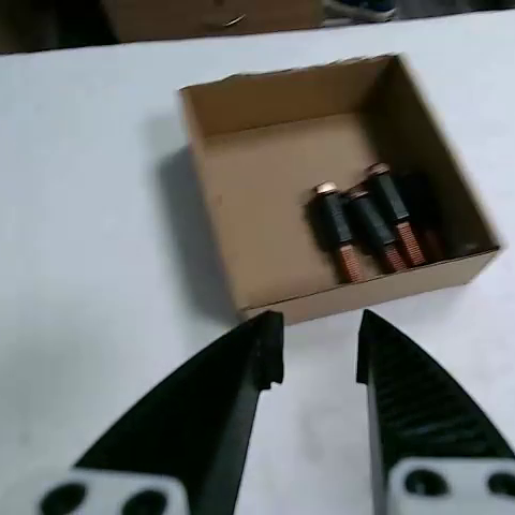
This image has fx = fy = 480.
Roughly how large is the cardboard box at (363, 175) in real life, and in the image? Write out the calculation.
Physical size ≈ 15.4 cm
Endpoints: (209, 212), (453, 155)
Size in pixels = √((453 − 209)² + (212 − 155)²) = 251 px
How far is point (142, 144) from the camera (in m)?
0.356
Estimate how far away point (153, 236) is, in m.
0.323
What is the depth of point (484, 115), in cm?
38.7
